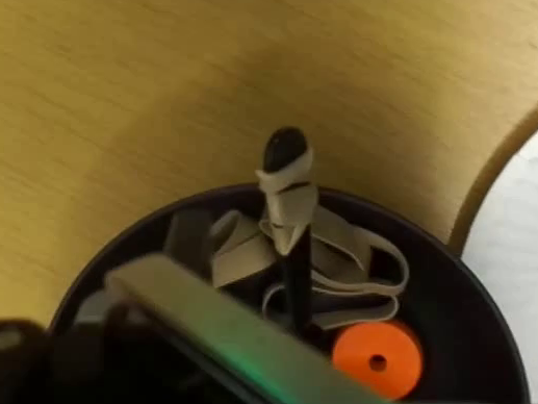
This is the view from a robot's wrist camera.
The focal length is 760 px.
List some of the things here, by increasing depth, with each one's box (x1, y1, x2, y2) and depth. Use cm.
1. beige elastic band: [211, 206, 409, 330]; 29.2 cm
2. orange round disc: [332, 321, 422, 401]; 30.3 cm

